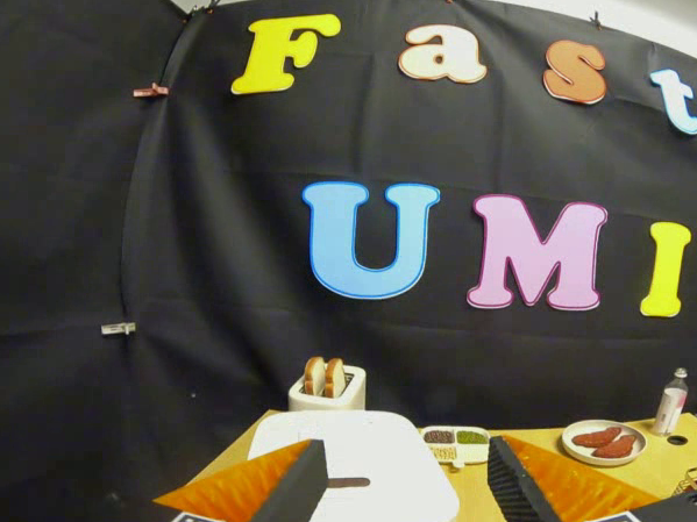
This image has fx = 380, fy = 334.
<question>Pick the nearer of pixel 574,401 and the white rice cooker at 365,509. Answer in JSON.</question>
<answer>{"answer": "white rice cooker at 365,509"}</answer>
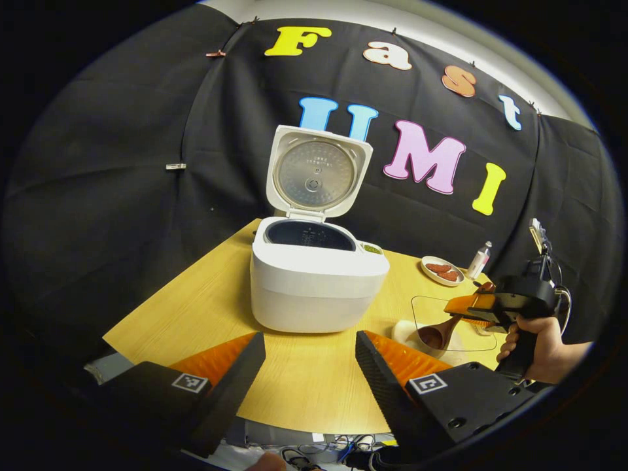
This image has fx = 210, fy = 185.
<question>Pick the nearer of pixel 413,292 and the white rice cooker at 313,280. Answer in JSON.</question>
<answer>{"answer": "white rice cooker at 313,280"}</answer>
